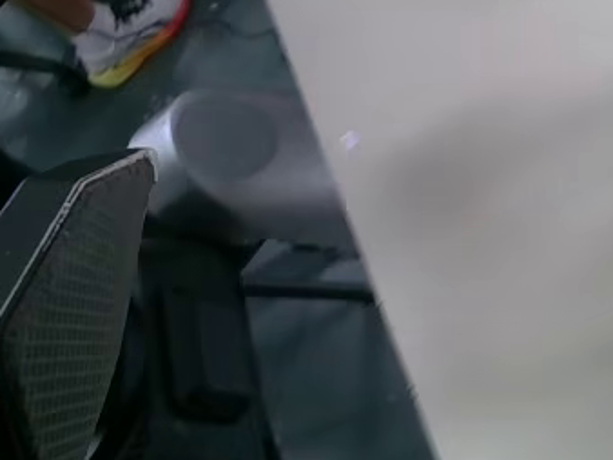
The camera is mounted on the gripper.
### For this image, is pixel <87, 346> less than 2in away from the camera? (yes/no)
no

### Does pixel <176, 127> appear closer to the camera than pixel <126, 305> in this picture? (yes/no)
no

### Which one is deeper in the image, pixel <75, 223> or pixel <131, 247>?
pixel <131, 247>

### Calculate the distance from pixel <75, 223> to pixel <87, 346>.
0.6in

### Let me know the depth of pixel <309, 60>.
8.4in

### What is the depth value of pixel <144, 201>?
4.1in

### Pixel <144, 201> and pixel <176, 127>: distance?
11.0in

